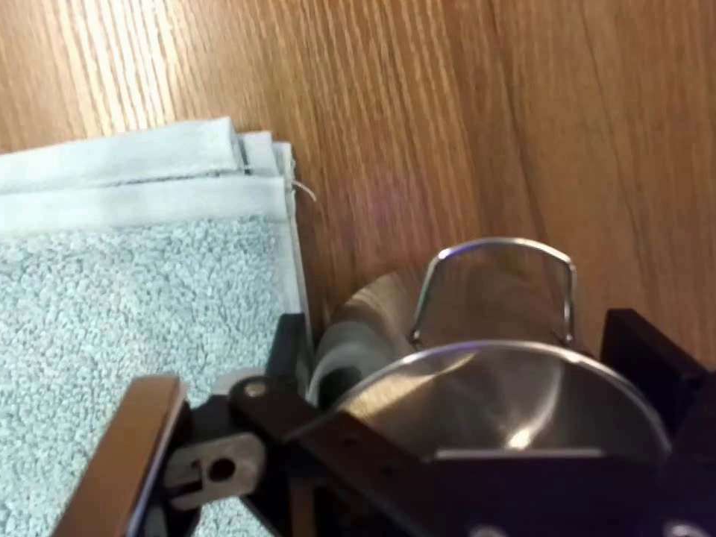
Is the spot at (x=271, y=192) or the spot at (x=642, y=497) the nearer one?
The spot at (x=642, y=497)
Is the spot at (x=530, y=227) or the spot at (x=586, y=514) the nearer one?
The spot at (x=586, y=514)
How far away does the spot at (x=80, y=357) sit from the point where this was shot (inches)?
~7.3 inches
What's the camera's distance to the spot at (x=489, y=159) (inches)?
~7.3 inches
